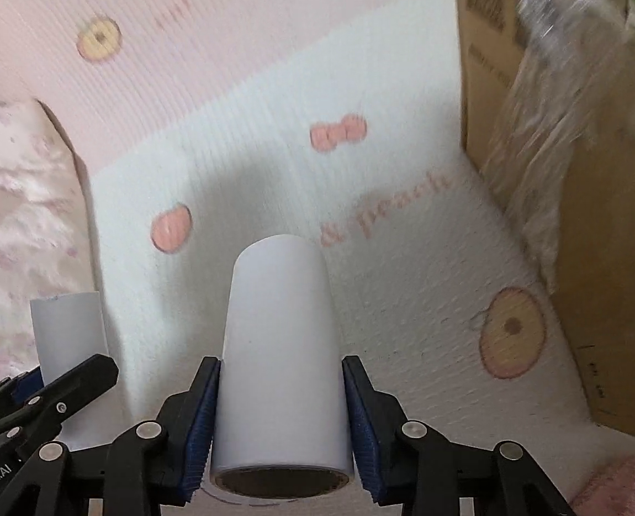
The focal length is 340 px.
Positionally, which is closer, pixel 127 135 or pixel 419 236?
pixel 419 236

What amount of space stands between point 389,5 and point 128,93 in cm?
34.4

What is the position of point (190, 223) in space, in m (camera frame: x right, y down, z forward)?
(-0.146, -0.041, 0.372)

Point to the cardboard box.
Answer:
(607, 168)

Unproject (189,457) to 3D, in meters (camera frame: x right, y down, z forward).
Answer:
(-0.029, 0.048, 0.067)

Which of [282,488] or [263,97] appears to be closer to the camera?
[282,488]

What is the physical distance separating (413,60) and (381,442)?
1.155 feet

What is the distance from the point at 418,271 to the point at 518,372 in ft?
0.357

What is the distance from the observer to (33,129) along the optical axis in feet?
0.997

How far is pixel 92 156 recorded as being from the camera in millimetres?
360

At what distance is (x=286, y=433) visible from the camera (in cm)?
8.2

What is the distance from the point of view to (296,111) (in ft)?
1.138

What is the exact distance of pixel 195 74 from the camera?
35.8 centimetres

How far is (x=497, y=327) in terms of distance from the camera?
0.707ft

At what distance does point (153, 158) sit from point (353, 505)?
0.436 m

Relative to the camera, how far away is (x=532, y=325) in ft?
0.668

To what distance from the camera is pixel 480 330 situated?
0.722ft
